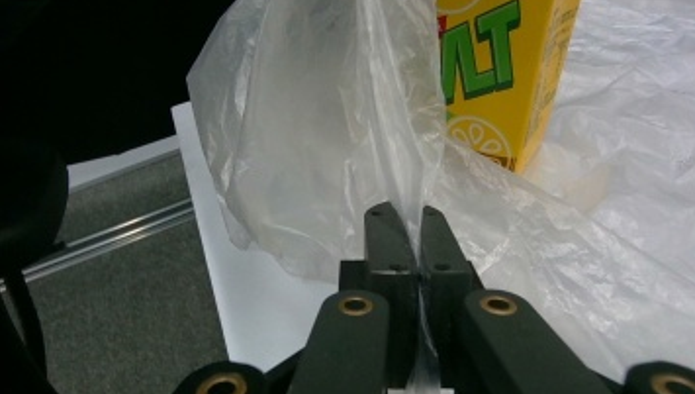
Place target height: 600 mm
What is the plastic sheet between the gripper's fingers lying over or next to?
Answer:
The plastic is spread over a white surface, next to a yellow carton.
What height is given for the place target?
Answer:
The place target height is 600 mm.
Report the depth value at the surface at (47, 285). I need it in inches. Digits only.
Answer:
42.6
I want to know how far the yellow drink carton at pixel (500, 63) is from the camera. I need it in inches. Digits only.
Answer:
6.5
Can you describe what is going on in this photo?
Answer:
A black two-fingered gripper is pinching a translucent plastic bag over a white surface. A yellow carton with green lettering stands partly behind the plastic. Grey carpet and a dark area can be seen on the left.
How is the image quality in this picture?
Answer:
Slightly soft and grainy, with indoor lighting.
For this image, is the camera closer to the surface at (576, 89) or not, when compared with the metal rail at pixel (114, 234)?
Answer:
yep
